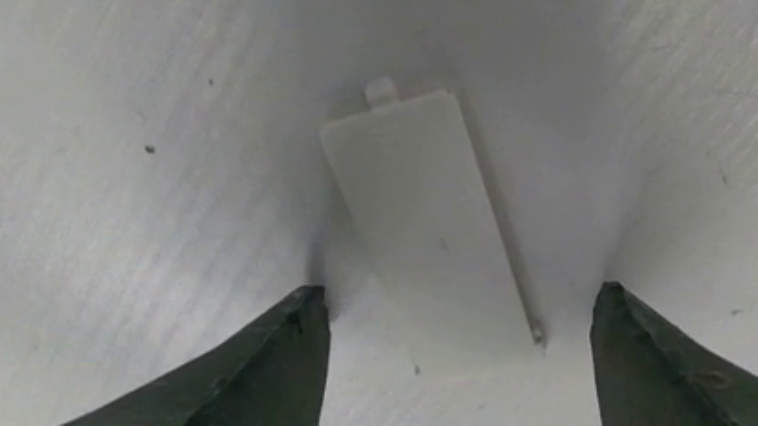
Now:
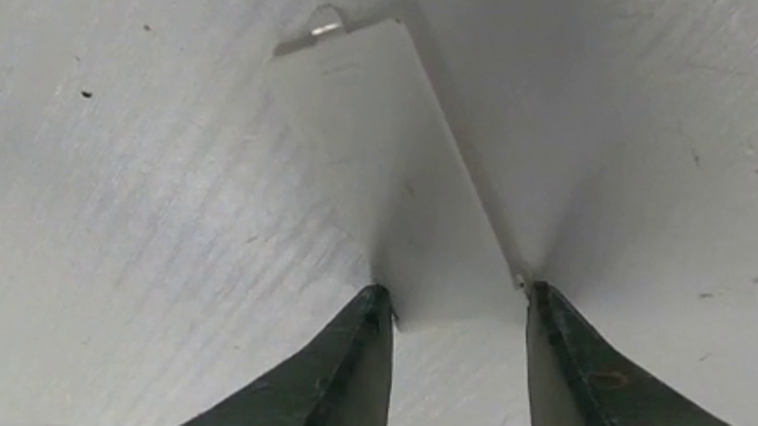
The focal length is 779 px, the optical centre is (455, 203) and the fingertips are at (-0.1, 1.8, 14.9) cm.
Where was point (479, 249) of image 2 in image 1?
[504, 302]
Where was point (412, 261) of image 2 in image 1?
[445, 314]
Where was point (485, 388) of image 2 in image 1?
[525, 425]
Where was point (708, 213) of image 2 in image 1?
[736, 230]
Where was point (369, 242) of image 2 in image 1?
[406, 295]
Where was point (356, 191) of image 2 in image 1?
[396, 247]
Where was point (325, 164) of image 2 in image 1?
[371, 221]
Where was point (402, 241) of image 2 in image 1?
[436, 295]
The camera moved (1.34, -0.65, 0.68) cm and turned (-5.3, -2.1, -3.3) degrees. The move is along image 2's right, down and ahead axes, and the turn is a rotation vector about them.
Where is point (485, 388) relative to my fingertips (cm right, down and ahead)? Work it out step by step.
Same point in image 1: (525, 425)
Lens distortion: small
Without the rotation = (525, 425) rotated by (5.3, 2.1, 3.3) degrees = (541, 354)
Parallax in x = 541 - 485 = 56 px
Pixels from centre = 541 - 455 = 86 px
Depth = (focal length * move right - pixels from centre * move ahead) / parallax = (779 * 1.34 - 86 * 0.68) / 56 = (1043.86 - 58.48) / 56 = 985.38 / 56 = 17.6 cm
Right of the camera = (x - centre x) * depth / focal length = (485 - 455) * 17.6 / 779 = 0.7 cm
Down from the camera = (y - centre y) * depth / focal length = (388 - 203) * 17.6 / 779 = 4.2 cm
From the fingertips = (right, down, depth) - fingertips = (0.7, 4.2, 17.6) - (-0.1, 1.8, 14.9) = (0.8, 2.4, 2.7) cm
Would the fingertips close on that exact spot? no
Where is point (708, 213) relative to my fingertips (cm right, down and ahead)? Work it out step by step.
Same point in image 1: (736, 230)
Lens distortion: small
Without the rotation = (736, 230) rotated by (5.3, 2.1, 3.3) degrees = (769, 175)
Parallax in x = 769 - 708 = 61 px
Pixels from centre = 769 - 455 = 314 px
Depth = (focal length * move right - pixels from centre * move ahead) / parallax = (779 * 1.34 - 314 * 0.68) / 61 = (1043.86 - 213.52) / 61 = 830.34 / 61 = 13.6 cm
Right of the camera = (x - centre x) * depth / focal length = (708 - 455) * 13.6 / 779 = 4.4 cm
Down from the camera = (y - centre y) * depth / focal length = (213 - 203) * 13.6 / 779 = 0.2 cm
From the fingertips = (right, down, depth) - fingertips = (4.4, 0.2, 13.6) - (-0.1, 1.8, 14.9) = (4.5, -1.6, -1.3) cm
Would the fingertips close on that exact spot? no
